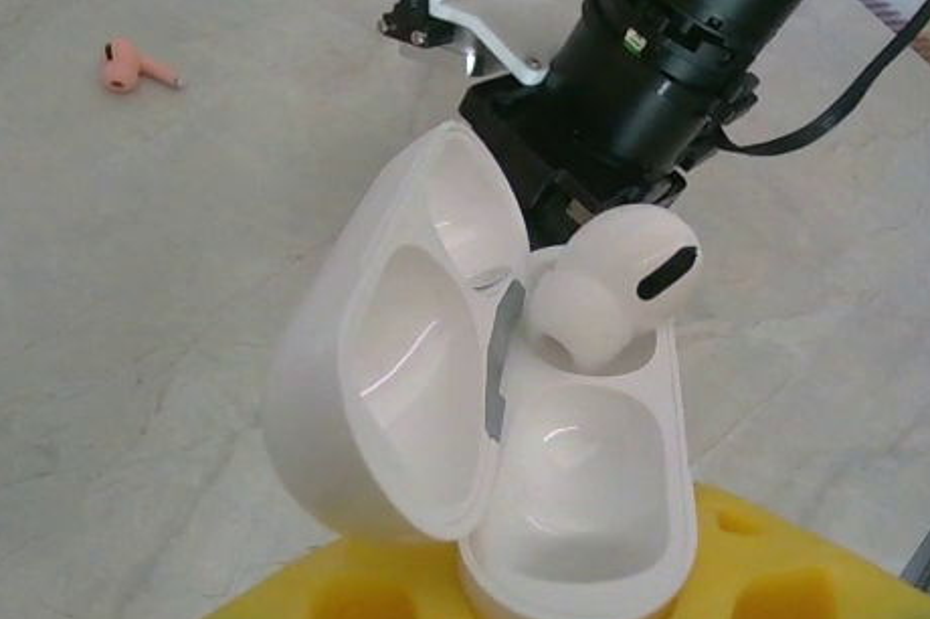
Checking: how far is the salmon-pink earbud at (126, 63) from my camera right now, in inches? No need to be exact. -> 13 inches
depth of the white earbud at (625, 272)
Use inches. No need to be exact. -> 3 inches
